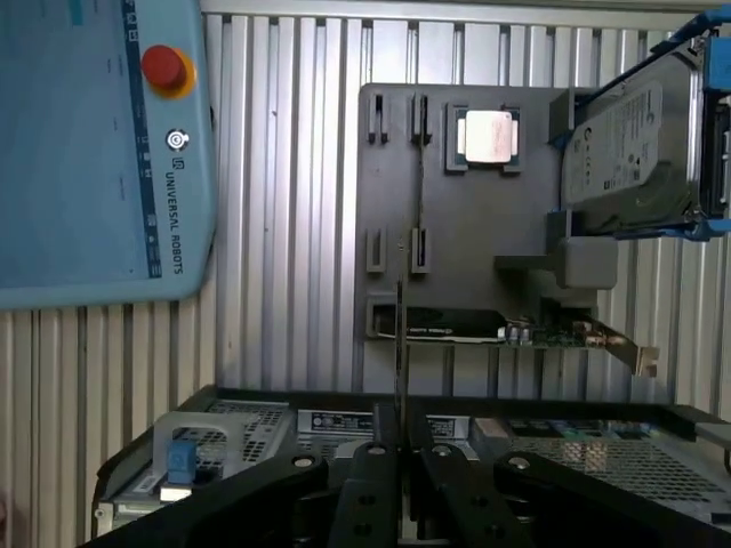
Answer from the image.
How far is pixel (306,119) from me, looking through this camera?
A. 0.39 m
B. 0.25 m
A. 0.39 m
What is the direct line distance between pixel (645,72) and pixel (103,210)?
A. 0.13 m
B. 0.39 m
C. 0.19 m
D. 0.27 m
B. 0.39 m
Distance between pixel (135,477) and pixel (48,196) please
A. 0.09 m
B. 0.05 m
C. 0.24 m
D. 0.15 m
C. 0.24 m
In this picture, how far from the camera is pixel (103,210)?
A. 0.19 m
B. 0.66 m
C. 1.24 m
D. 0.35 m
D. 0.35 m
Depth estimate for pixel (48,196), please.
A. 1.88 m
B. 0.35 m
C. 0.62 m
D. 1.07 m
B. 0.35 m
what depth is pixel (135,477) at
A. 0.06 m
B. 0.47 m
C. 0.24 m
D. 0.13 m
C. 0.24 m
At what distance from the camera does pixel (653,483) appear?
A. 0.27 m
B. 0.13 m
A. 0.27 m
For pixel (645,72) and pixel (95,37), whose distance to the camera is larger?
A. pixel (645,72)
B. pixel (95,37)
B. pixel (95,37)
